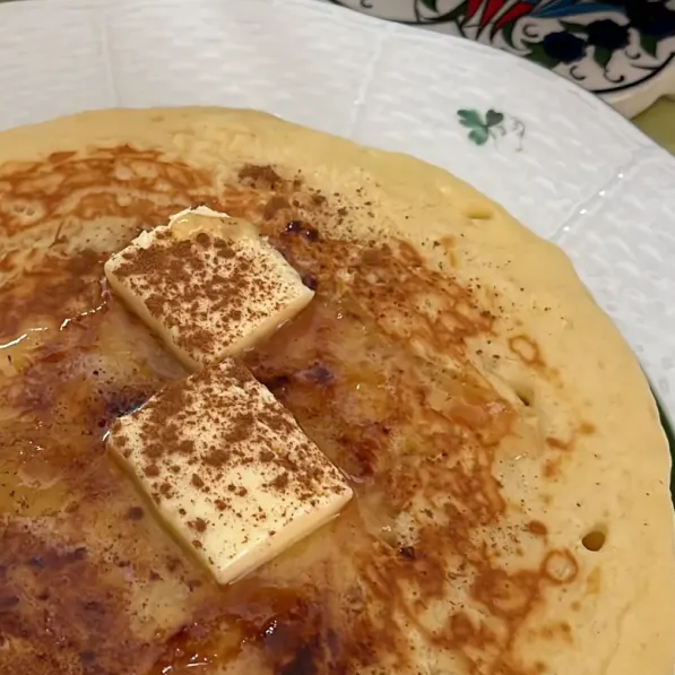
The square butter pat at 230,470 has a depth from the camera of 13 inches.
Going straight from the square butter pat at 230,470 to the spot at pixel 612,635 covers 3 inches.
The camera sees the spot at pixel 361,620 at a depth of 13 inches.
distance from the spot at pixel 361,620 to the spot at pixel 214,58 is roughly 6 inches
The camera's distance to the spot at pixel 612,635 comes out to 14 inches.
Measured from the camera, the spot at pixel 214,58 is 17 inches away.
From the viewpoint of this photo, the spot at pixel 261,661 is 13 inches away.
